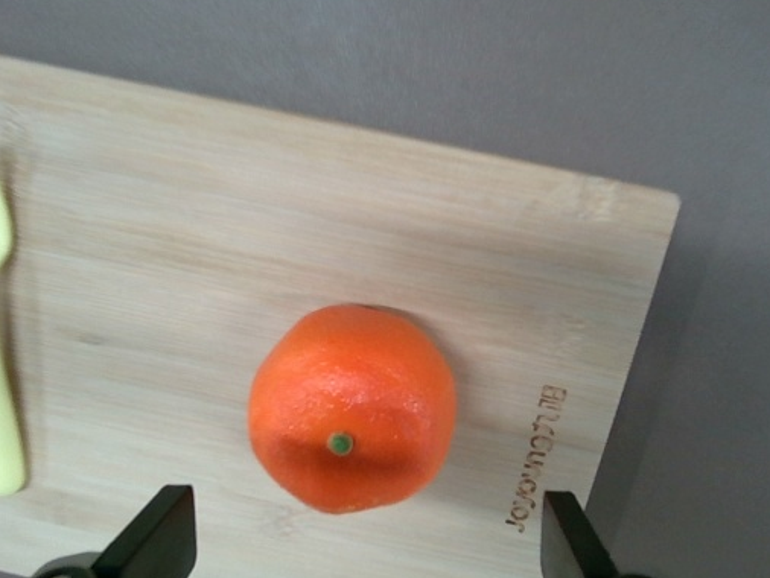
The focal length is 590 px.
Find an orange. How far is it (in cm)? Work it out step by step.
Pixel: (352, 393)
Opposite edges: (280, 485), (427, 337)
Apparent span = √((427 − 280)² + (485 − 337)²) = 209 px
True span ≈ 7.3 cm
Distance from the camera = focal length × true span / apparent span = 590 × 7.3 / 209 = 20.6 cm
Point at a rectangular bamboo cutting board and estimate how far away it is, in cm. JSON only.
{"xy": [186, 224], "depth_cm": 23.7}
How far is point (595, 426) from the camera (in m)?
0.24
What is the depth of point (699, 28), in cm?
21.8
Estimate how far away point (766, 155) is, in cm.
22.6
